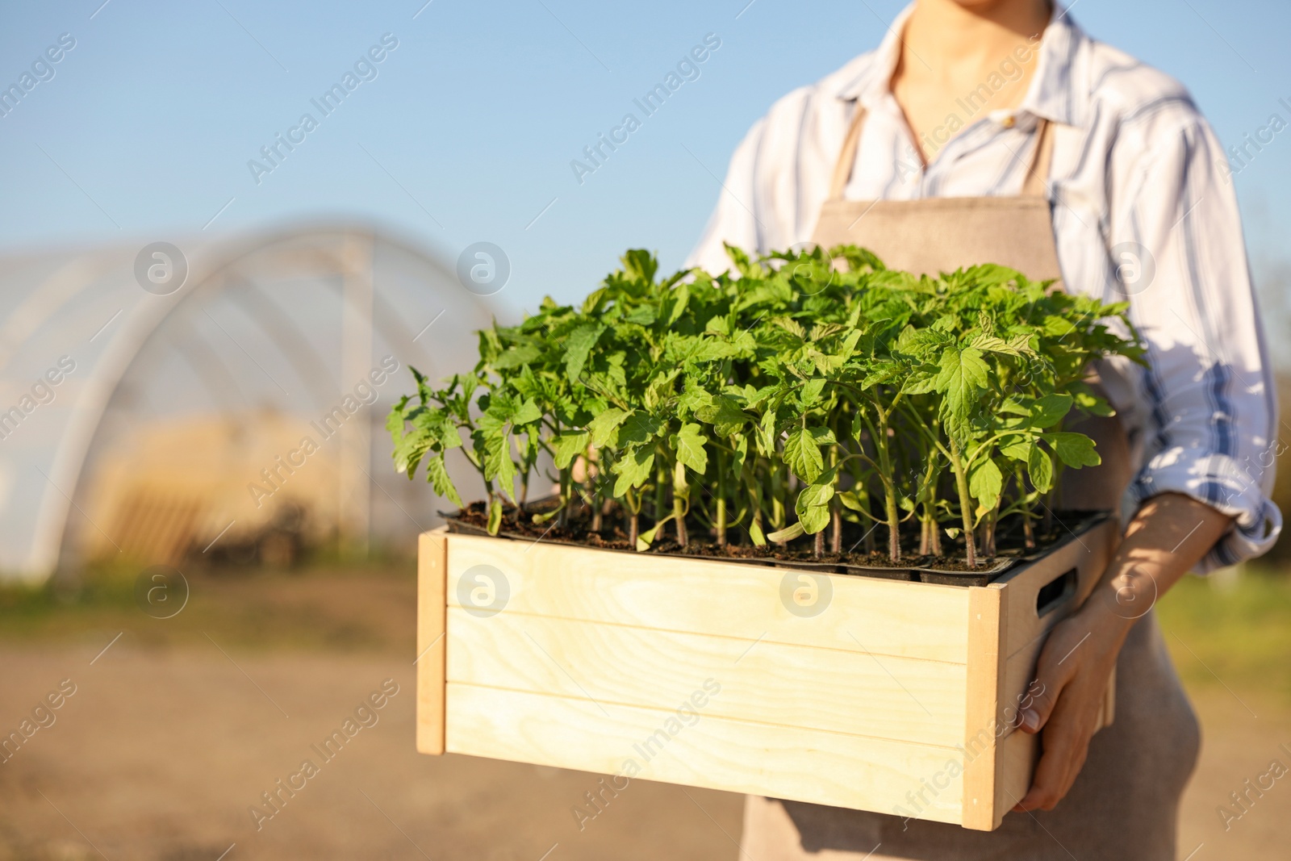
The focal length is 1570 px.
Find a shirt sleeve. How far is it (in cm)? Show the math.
Position in the image: (1197, 337)
Edges: (1166, 131), (1232, 562)
Apparent size = sqrt((1232 - 1166)^2 + (562 - 131)^2) = 436 px
Physical size: about 32.2 cm
Distance from the camera = focal length * physical size / apparent size = 1570 * 32.2 / 436 = 115.9 cm
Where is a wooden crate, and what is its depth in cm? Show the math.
Position in the image: (742, 670)
Edges: (417, 649), (1109, 696)
Apparent size = sqrt((1109 - 417)^2 + (696 - 649)^2) = 694 px
Physical size: about 44.2 cm
Distance from the camera = focal length * physical size / apparent size = 1570 * 44.2 / 694 = 100.0 cm
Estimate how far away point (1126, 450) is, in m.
1.287
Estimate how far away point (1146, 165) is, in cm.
119.0
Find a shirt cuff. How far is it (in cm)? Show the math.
Position in the image: (1217, 496)
Edges: (1142, 467), (1277, 536)
Apparent size = sqrt((1277 - 1142)^2 + (536 - 467)^2) = 152 px
Physical size: about 10.7 cm
Distance from the camera = focal length * physical size / apparent size = 1570 * 10.7 / 152 = 110.5 cm
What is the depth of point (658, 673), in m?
1.016
